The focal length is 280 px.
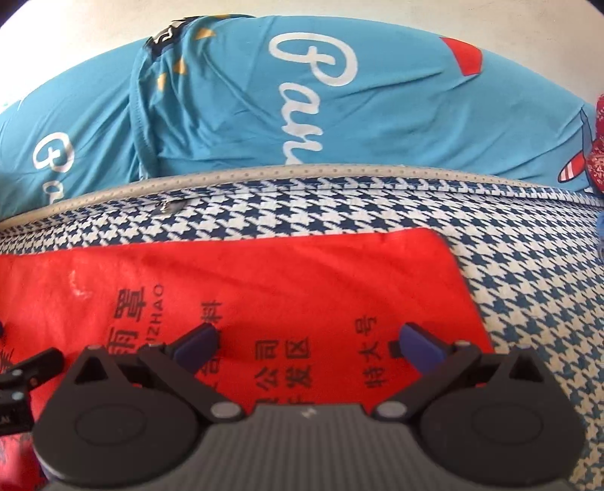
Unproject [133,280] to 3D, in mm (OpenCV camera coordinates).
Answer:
(-121, 13, 168)

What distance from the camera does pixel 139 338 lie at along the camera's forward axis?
0.143 metres

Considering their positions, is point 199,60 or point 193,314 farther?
point 199,60

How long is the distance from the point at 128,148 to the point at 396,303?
28.3cm

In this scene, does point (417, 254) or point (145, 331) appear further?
point (417, 254)

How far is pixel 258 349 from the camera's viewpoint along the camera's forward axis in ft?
0.466

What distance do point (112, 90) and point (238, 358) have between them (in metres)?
0.286

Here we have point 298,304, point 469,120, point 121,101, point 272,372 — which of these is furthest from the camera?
point 469,120

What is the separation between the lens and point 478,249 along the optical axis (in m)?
0.202

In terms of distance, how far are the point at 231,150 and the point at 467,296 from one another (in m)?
0.232

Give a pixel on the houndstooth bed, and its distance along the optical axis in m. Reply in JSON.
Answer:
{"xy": [529, 302], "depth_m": 0.166}

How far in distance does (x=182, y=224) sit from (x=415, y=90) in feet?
0.840

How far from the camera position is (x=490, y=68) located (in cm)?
21.6

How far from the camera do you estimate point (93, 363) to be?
0.067m

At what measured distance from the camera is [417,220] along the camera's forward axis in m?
0.222

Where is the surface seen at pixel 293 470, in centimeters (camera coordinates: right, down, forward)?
(-0.3, 3.7, 4.0)

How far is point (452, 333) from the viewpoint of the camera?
0.144 m

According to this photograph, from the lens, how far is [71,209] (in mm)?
232
